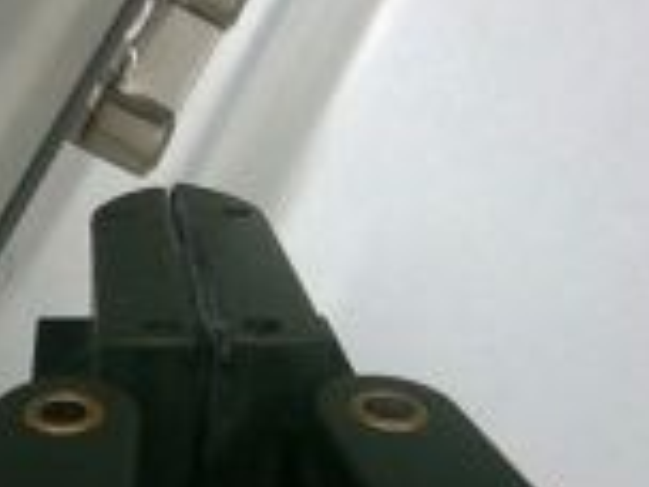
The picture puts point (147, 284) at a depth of 9 centimeters.
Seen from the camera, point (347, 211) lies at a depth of 18 centimeters.
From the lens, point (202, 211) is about 11 centimeters away.
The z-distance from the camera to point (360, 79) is 19 centimeters.
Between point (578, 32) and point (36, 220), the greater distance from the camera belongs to point (578, 32).
